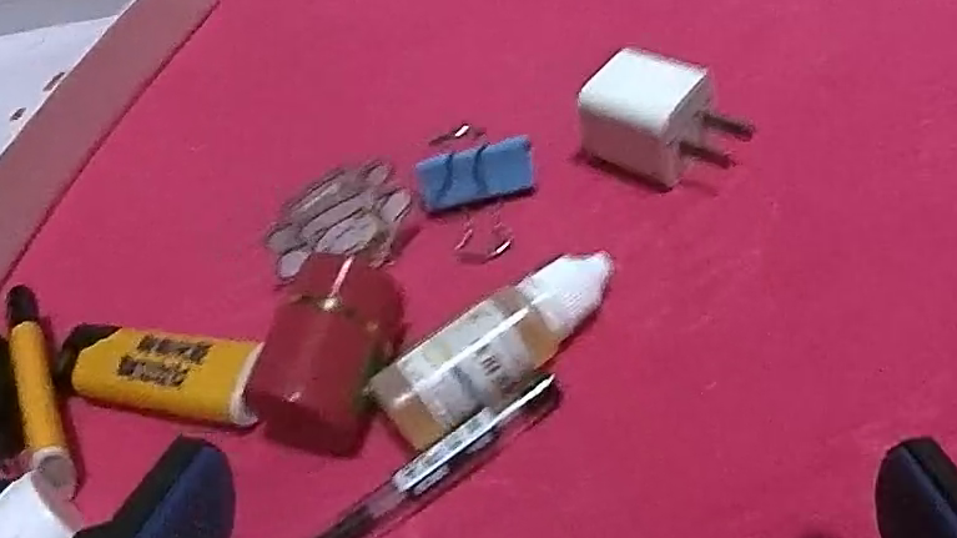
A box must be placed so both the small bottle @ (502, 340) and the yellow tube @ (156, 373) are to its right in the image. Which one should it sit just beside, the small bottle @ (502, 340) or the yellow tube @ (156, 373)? The yellow tube
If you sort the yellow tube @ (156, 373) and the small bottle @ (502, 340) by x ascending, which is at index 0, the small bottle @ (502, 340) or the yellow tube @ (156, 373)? The yellow tube
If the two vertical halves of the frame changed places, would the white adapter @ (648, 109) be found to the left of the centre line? Yes
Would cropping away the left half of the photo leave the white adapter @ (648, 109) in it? Yes
